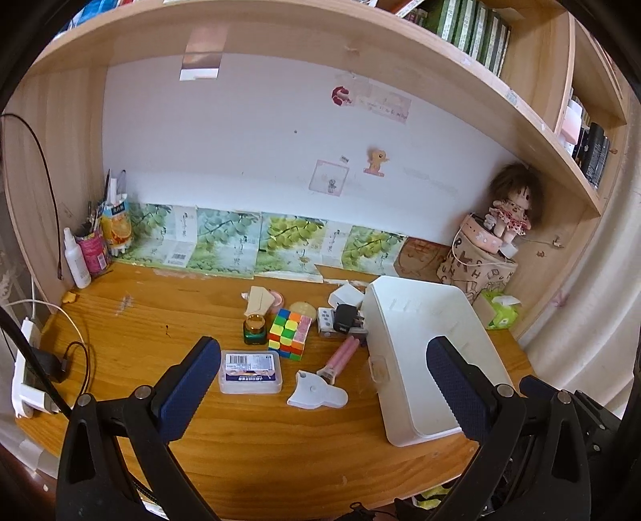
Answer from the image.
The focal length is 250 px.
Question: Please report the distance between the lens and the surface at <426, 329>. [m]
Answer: 0.509 meters

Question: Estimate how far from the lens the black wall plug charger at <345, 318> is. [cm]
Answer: 41.8 centimeters

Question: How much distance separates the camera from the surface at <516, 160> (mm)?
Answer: 504 millimeters

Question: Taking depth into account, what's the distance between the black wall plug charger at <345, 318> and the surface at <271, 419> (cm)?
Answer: 20.7 centimeters

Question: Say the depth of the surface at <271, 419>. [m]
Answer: 0.292 meters

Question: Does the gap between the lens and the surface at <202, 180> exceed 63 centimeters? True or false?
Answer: false

